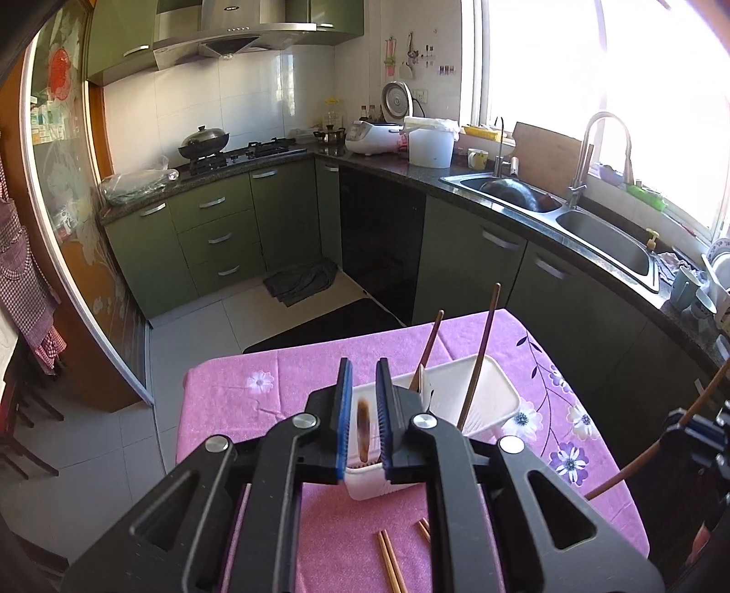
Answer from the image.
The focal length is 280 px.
What's the distance to pixel x=532, y=312 from the camera position? [cm] Return JSON. -> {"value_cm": 70.9}
Which is nearest the camera out of pixel x=237, y=161 and pixel x=414, y=453? Return JSON. -> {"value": "pixel x=414, y=453"}
Tell me the depth offset from pixel x=419, y=446 to pixel x=527, y=422. [cm] Return JSON. -> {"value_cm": 24.3}
ok so pixel x=310, y=146 and pixel x=416, y=235, which one is further away from the camera in this shot
Return JSON. -> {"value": "pixel x=310, y=146"}
Distance from pixel x=527, y=422 to pixel x=419, y=446? [cm] Return JSON. -> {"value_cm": 34.8}
